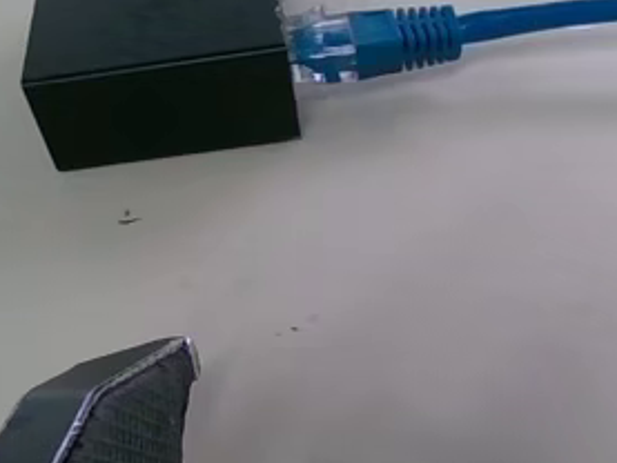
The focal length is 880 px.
Give me the depth of the ribbed blue boot @ <348, 36>. No need to be exact.
16 centimeters

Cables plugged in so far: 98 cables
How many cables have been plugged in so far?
98 cables

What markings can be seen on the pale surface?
A few small dark marks

Find the distance between the spot at <308, 148> and the camera. No need to be exact.
15 centimeters

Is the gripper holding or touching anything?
No, the gripper doesn't appear to be holding or touching anything.

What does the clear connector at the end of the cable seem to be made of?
Transparent plastic

